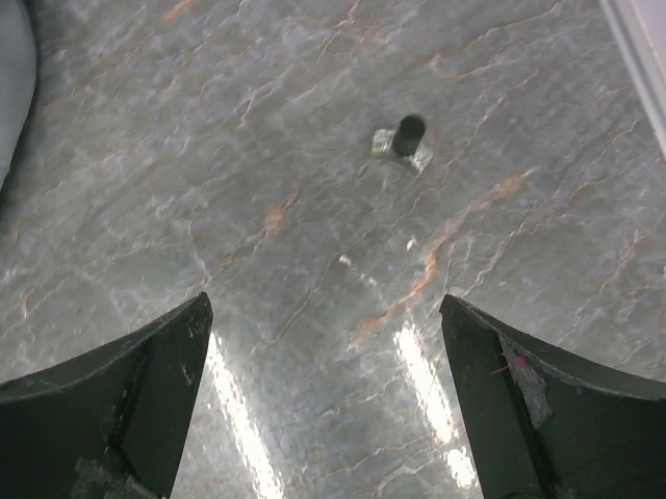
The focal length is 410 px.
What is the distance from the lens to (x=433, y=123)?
11.20 inches

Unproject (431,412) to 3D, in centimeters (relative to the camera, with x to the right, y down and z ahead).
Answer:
(7.0, 11.2, 28.1)

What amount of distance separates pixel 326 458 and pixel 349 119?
0.24m

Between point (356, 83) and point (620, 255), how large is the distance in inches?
8.62

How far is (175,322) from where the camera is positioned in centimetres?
11.6

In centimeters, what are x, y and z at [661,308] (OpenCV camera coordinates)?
(22.6, 4.0, 27.6)

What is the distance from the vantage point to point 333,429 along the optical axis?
28.4cm

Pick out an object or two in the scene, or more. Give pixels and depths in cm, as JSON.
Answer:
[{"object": "small bottle", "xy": [403, 139], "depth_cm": 23.9}]

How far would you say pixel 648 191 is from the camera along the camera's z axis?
278 mm

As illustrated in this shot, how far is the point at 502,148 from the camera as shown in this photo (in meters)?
0.28

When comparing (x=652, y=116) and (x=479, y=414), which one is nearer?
(x=479, y=414)

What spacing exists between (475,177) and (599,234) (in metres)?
0.09

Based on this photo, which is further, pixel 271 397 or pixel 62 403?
pixel 271 397

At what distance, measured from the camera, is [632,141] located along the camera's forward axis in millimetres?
279

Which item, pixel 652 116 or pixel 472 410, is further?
pixel 652 116

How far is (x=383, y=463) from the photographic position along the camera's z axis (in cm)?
28.2

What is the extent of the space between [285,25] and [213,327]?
0.22 m

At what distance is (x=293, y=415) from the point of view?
285 mm
